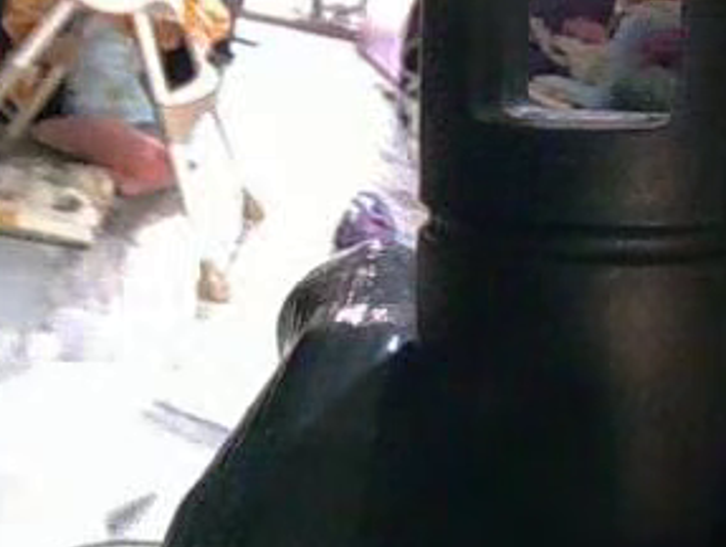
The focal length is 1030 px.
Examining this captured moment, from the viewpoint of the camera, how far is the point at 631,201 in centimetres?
6.0

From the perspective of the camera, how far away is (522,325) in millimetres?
63

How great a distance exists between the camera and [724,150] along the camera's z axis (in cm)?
6.1

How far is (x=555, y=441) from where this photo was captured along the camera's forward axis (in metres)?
0.063

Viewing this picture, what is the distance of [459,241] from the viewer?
0.065 meters

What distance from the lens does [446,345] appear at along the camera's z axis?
66mm

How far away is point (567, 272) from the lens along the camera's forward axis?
61 millimetres

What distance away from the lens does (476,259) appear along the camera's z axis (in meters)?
0.064

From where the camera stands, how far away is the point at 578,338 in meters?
0.061
